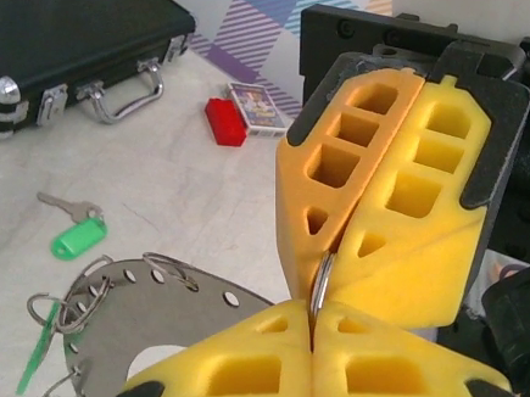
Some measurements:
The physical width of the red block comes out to 3.9 centimetres.
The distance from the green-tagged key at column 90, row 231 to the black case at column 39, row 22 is 21.6 centimetres.
